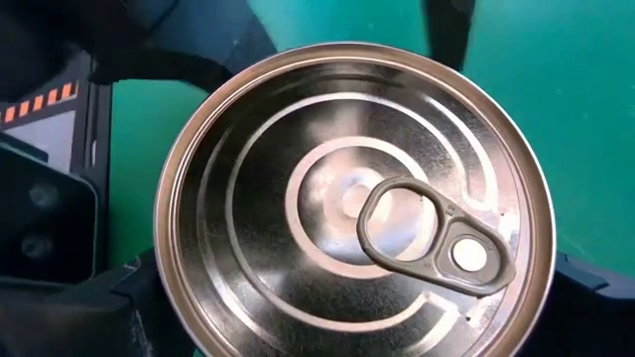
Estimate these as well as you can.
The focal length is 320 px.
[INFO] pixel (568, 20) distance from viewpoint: 16cm.
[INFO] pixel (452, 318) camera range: 7cm.
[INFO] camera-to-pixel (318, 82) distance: 9cm.
